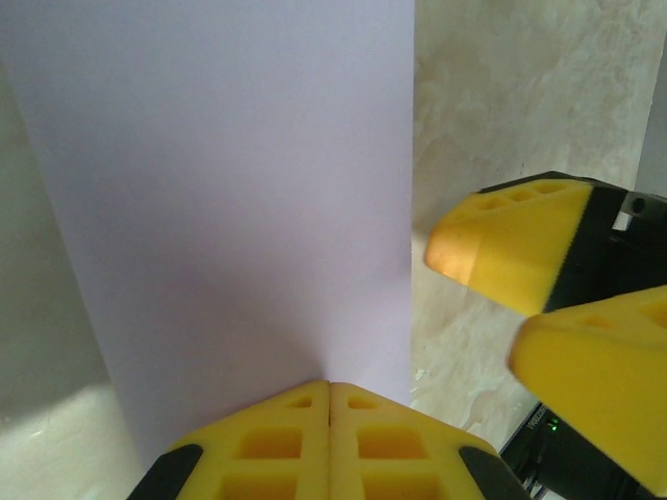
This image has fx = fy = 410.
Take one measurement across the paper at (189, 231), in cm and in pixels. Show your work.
Actual size: about 9.8 cm
Edge pixels: (62, 231), (409, 231)
Apparent size = 409 - 62 = 347 px
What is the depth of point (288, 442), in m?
0.07
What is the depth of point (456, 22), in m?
0.16
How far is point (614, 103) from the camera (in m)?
0.34
